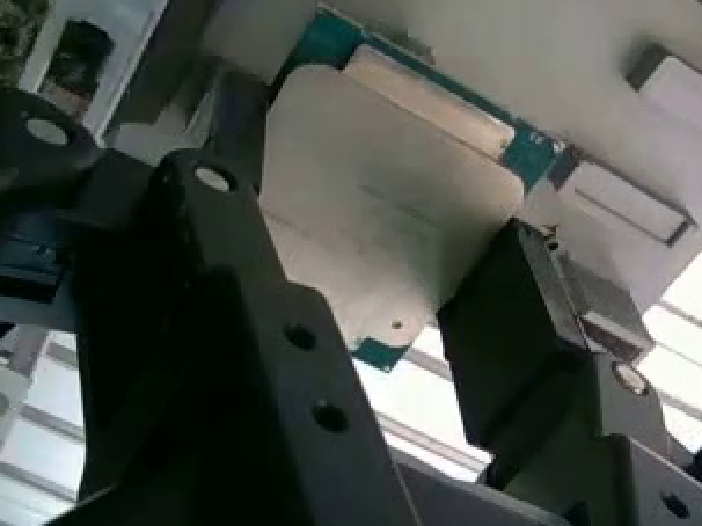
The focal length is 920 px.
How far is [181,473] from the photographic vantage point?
0.255 feet

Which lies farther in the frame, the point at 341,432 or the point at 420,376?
the point at 420,376

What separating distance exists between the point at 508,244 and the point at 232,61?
0.210 meters

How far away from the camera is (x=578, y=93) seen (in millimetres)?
343

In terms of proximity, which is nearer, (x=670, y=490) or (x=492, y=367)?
(x=670, y=490)

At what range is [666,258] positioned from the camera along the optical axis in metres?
0.381

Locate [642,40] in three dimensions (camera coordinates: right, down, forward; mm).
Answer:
(105, -81, 333)

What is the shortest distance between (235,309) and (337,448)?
0.71 inches

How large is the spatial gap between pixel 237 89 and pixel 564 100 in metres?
0.228

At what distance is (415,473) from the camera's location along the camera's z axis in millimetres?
87

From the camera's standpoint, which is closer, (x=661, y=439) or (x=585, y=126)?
(x=661, y=439)

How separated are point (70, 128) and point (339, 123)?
4.3 cm

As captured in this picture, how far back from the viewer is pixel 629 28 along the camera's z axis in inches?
13.03

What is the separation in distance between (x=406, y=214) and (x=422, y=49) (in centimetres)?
19.6

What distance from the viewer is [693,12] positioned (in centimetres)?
32.9

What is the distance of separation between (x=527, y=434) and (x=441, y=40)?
9.14 inches

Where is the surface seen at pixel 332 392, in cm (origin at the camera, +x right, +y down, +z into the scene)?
(-0.2, 1.1, 8.1)

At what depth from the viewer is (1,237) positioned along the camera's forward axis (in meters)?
0.099

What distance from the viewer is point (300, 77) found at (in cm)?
13.3

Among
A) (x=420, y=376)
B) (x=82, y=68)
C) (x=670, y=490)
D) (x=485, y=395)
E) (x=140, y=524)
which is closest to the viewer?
(x=140, y=524)

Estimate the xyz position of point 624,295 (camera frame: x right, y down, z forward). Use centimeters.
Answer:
(11.1, 1.3, 37.9)

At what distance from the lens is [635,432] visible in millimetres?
108

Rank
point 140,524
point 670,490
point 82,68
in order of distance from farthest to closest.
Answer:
1. point 82,68
2. point 670,490
3. point 140,524
